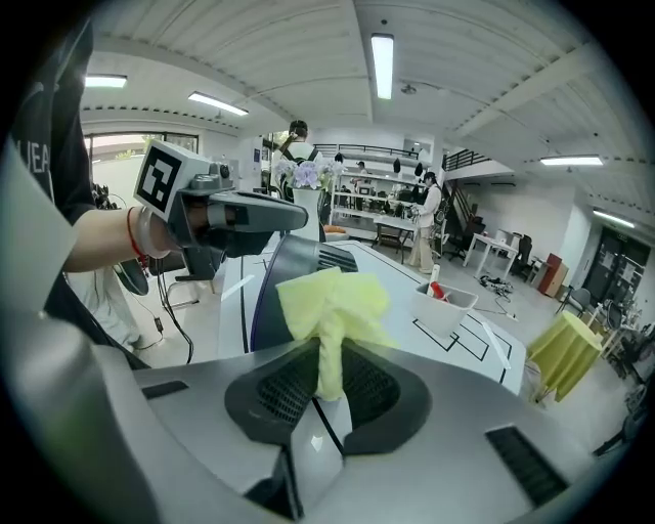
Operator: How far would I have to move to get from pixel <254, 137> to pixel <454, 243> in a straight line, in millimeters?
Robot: roughly 6800 millimeters
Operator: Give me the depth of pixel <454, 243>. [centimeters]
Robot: That's 306.4 centimeters.
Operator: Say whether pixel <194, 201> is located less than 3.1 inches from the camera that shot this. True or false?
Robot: False.
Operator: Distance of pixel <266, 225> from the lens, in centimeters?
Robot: I'd estimate 15.7 centimeters.
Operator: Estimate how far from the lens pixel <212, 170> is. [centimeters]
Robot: 14.3 centimeters, roughly.
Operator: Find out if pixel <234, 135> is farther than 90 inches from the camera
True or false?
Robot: True.
